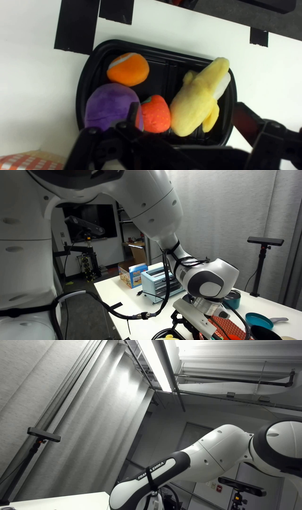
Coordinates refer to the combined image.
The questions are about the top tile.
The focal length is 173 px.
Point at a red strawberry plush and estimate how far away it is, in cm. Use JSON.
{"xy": [156, 115], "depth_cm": 23.0}
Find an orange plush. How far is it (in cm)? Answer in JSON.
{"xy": [128, 70], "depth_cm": 22.1}
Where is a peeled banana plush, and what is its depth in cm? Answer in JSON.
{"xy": [191, 106], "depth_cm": 23.8}
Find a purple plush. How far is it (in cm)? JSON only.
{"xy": [111, 103], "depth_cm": 18.8}
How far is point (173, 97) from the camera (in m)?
0.290
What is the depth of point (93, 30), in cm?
25.5
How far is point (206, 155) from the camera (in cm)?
8.9
